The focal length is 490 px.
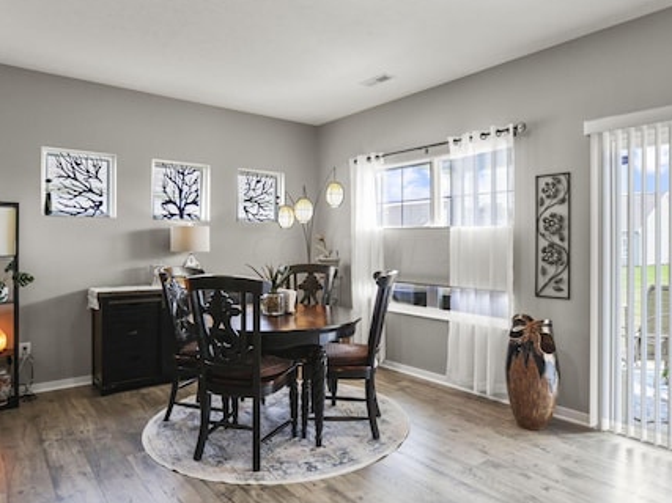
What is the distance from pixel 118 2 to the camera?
303 cm

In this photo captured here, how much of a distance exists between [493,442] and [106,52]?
158 inches

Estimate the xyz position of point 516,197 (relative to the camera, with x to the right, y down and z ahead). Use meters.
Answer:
(1.47, -0.44, 3.88)

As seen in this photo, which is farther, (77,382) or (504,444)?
(77,382)

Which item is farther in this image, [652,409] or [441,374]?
[441,374]

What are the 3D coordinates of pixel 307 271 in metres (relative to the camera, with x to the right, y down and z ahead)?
(-0.25, 0.18, 4.45)

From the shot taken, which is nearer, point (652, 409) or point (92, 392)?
point (652, 409)

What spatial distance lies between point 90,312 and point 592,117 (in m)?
4.47

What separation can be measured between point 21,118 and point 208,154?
1.68 m

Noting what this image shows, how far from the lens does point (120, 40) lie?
3.59m

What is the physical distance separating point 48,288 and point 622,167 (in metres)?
4.66

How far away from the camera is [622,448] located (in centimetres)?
300

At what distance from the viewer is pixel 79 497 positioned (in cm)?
249

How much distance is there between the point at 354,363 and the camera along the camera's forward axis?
10.7 feet

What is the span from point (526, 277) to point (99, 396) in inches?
143

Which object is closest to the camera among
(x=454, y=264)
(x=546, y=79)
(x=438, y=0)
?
(x=438, y=0)

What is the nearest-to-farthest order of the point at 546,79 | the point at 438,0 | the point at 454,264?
the point at 438,0, the point at 546,79, the point at 454,264

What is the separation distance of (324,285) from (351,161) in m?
1.78

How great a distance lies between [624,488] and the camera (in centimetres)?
252

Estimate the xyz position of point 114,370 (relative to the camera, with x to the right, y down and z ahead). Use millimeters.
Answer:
(-1891, 1015, 4234)

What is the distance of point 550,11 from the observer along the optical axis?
308 centimetres

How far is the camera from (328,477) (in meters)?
2.68

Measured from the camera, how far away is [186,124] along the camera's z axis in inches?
202
